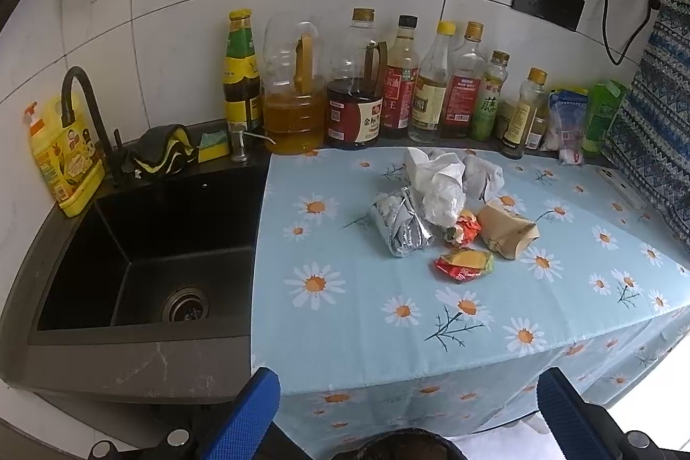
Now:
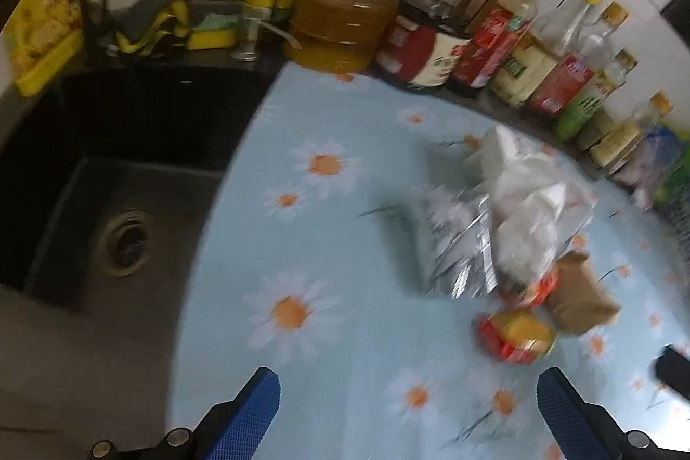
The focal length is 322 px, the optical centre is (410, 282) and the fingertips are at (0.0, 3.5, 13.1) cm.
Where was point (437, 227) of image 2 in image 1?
[385, 215]
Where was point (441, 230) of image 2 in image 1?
[388, 215]
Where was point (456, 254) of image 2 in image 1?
[398, 223]
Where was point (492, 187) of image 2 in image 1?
[414, 182]
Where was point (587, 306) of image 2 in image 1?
[512, 233]
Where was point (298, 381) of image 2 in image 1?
[327, 316]
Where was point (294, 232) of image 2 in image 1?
[306, 246]
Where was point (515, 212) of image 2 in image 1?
[429, 188]
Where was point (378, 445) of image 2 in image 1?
[384, 343]
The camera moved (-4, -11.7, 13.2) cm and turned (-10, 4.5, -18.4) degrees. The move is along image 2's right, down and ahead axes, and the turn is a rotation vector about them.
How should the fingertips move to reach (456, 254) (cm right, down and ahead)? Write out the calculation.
Match in image 1: (398, 223)
Lens distortion: small
Corrected for the turn = (398, 223) rotated by (10, -4.5, 18.4) degrees = (401, 158)
Disparity in y = 158 − 254 = -96 px
Pixels from centre = 158 − 282 = -124 px
Depth = (focal length × move down − pixels from centre × move ahead) ÷ disparity = (322 × (-11.7) − (-124) × 13.2) ÷ (-96) = (-3767.4 − (-1636.8)) ÷ (-96) = -2130.6 ÷ (-96) = 22.2 cm
Right of the camera = (x − centre x) × depth ÷ focal length = (456 − 410) × 22.2 ÷ 322 = 3.2 cm
Down from the camera = (y − centre y) × depth ÷ focal length = (254 − 282) × 22.2 ÷ 322 = -1.9 cm
Offset = (right, down, depth) − fingertips = (3.2, -1.9, 22.2) − (0.0, 3.5, 13.1) = (3.2, -5.4, 9.1) cm
Between the fingers? no
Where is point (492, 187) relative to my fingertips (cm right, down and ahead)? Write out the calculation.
Match in image 1: (414, 182)
Lens distortion: small
Corrected for the turn = (414, 182) rotated by (10, -4.5, 18.4) degrees = (431, 120)
Disparity in y = 120 − 187 = -67 px
Pixels from centre = 120 − 282 = -162 px
Depth = (focal length × move down − pixels from centre × move ahead) ÷ disparity = (322 × (-11.7) − (-162) × 13.2) ÷ (-67) = (-3767.4 − (-2138.4)) ÷ (-67) = -1629 ÷ (-67) = 24.3 cm
Right of the camera ≈ 6.5 cm
Down from the camera ≈ -7.6 cm
Offset = (right, down, depth) − fingertips = (6.5, -7.6, 24.3) − (0.0, 3.5, 13.1) = (6.5, -11.1, 11.2) cm
Between the fingers? no
